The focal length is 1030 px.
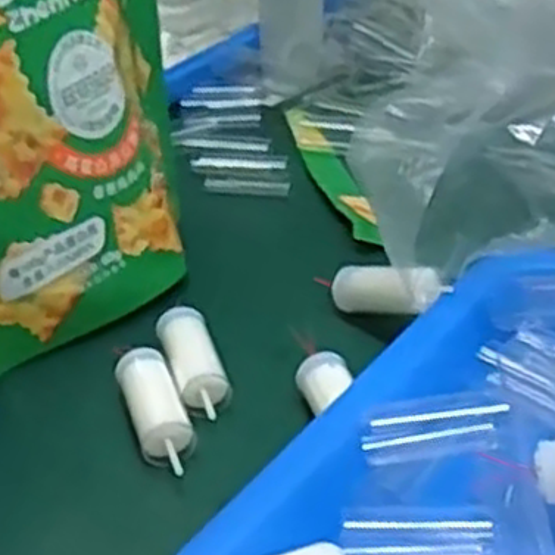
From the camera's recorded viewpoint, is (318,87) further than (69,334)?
Yes

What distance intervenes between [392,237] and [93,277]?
13.0cm

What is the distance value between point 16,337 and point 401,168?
0.587 ft

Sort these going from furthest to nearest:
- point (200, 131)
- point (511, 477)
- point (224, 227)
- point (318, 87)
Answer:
1. point (318, 87)
2. point (200, 131)
3. point (224, 227)
4. point (511, 477)

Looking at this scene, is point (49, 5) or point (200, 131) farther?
point (200, 131)

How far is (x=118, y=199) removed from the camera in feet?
1.483

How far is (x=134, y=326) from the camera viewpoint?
0.454 metres

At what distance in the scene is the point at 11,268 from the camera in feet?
1.382

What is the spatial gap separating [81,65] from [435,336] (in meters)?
0.181

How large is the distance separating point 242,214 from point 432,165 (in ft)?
0.450

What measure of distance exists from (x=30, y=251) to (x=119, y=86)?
0.081 m

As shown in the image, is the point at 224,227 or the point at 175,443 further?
the point at 224,227

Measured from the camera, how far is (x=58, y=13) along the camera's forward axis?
41.7 cm

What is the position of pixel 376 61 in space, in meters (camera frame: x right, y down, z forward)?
(0.062, -0.137, 0.678)

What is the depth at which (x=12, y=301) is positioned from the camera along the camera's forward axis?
0.426 meters

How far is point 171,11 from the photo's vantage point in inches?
29.59

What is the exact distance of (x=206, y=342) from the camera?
0.428 meters

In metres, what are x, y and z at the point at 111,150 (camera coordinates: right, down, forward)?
(-0.071, -0.054, 0.445)

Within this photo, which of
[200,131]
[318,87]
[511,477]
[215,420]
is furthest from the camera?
[318,87]

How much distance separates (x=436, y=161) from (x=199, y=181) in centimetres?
17.0

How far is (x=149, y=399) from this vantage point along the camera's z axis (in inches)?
15.62

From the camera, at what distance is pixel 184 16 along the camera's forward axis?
748 mm

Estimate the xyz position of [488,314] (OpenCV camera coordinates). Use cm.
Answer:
(8.4, 1.5, 41.7)
